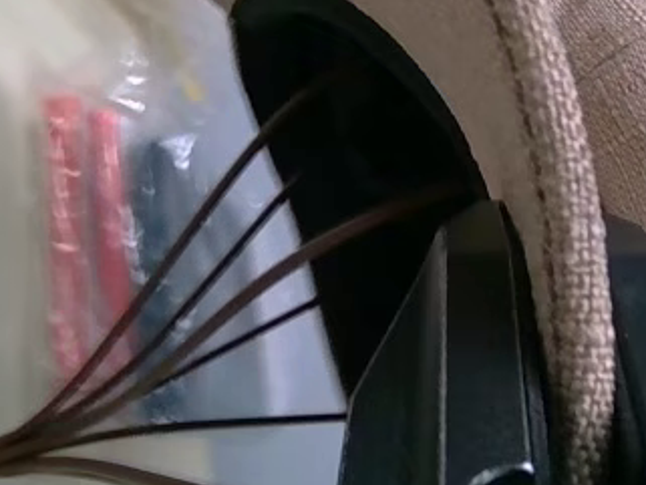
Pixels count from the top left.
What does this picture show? It shows a close-up of several thin brown strands fanning out in front of a dark opening edged with beige woven fabric, with a black gripper part at the lower right.
Depth reading at the spot at (45,254)? Roughly 15.7 inches
Taking depth into account, what's the distance between the point seen at (550,304) and the spot at (548,200)? Roughly 0.3 inches
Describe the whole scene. Thin dark brown strands spread out from the lower left toward a dark curved opening beside beige woven fabric with a thick, rounded edge. Behind them on the left, blurry red and dark blue items appear to be under clear, shiny plastic on a pale surface. A black angular gripper part is in the lower right, against the fabric.
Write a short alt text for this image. Close-up of brown strands and beige woven fabric beside a black gripper, with blurry red and blue items behind.
